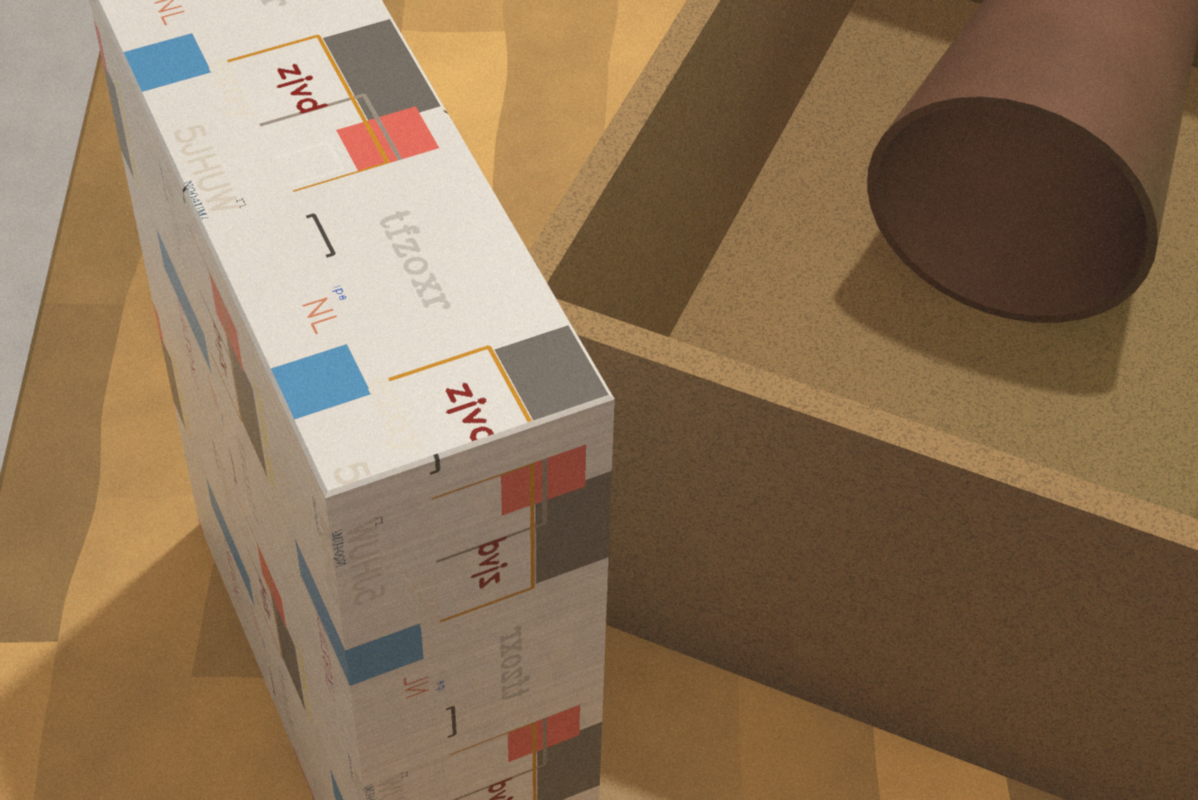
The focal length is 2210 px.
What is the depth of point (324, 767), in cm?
53.7
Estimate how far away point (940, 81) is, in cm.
64.9
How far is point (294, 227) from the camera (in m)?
0.436
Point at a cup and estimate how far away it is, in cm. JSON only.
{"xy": [1029, 176], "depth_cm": 71.5}
